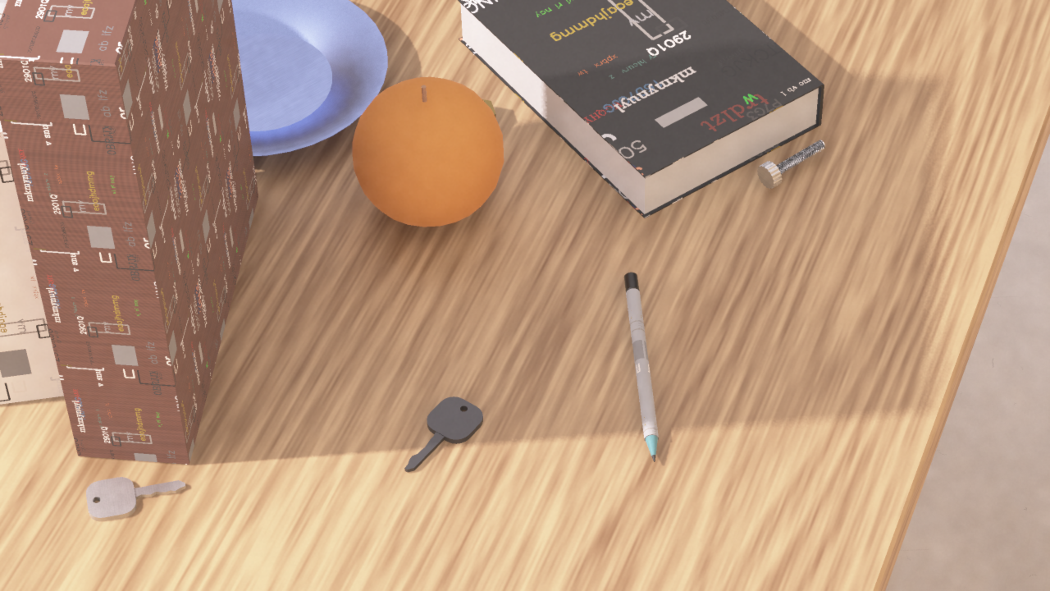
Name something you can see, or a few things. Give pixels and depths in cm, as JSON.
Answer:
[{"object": "pen", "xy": [641, 363], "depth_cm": 138.0}, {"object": "bolt", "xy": [774, 171], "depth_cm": 146.6}]

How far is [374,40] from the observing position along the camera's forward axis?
1.543 metres

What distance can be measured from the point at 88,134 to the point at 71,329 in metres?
0.136

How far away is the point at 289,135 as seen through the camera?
1497 millimetres

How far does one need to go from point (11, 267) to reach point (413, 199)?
22.5cm

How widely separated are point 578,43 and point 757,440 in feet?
0.929

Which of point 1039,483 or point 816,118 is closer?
point 816,118

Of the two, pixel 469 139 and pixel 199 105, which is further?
pixel 469 139

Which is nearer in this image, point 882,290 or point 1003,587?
point 882,290

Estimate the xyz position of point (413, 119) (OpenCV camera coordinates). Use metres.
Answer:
(-0.059, -0.094, 1.411)

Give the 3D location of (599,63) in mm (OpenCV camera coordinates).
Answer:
(42, -131, 1500)

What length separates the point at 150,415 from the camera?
132.4 cm

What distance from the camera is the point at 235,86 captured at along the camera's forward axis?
55.06 inches

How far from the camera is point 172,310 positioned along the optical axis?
1.288 m

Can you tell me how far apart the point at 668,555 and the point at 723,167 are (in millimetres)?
269

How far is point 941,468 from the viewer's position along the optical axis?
2.199 meters

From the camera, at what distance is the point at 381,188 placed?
1420 mm

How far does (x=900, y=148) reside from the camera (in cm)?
149.4
